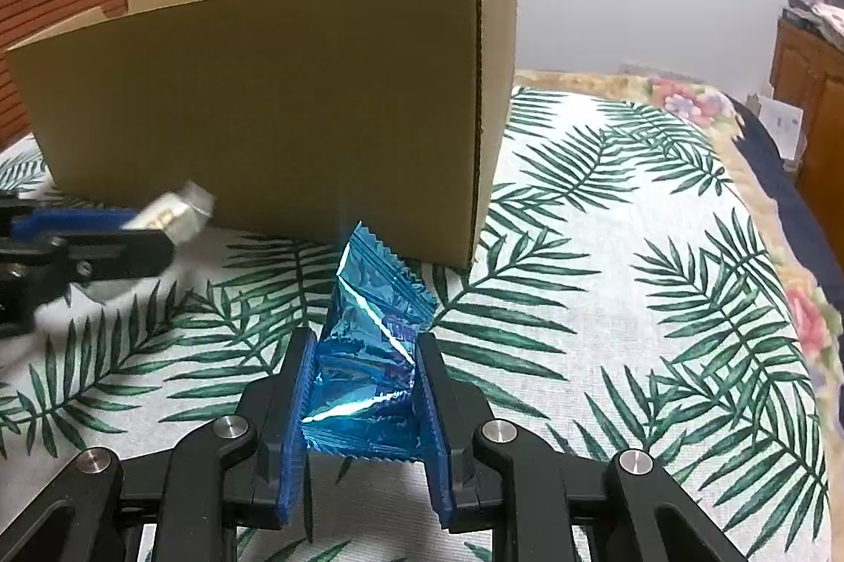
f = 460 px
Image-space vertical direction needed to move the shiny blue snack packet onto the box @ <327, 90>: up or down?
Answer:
up
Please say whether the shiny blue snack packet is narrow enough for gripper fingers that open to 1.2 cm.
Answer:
no
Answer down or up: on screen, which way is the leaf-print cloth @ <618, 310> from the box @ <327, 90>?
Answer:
down
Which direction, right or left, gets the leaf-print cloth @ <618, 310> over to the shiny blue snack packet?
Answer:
left
